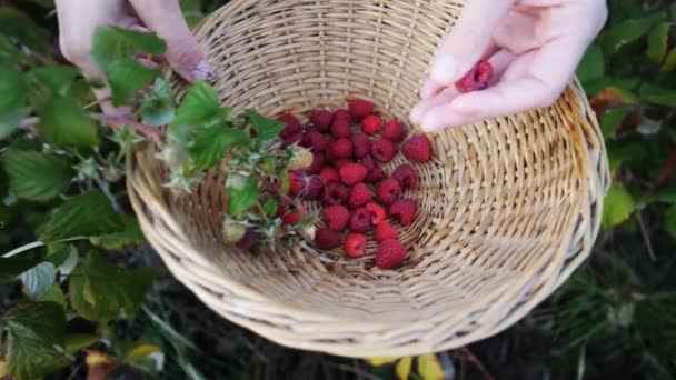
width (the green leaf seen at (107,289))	5.2 cm
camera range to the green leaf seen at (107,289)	89.8 cm
